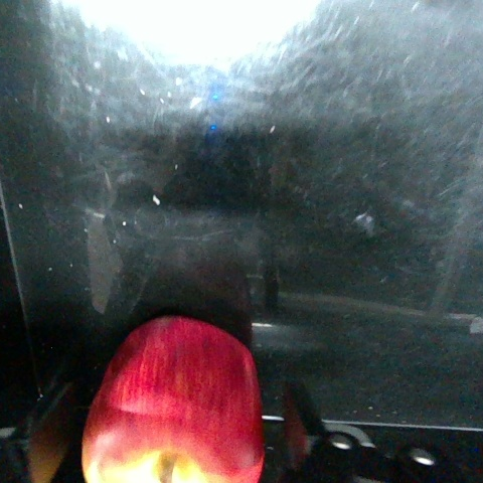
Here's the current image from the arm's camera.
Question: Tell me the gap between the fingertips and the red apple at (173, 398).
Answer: 28 millimeters

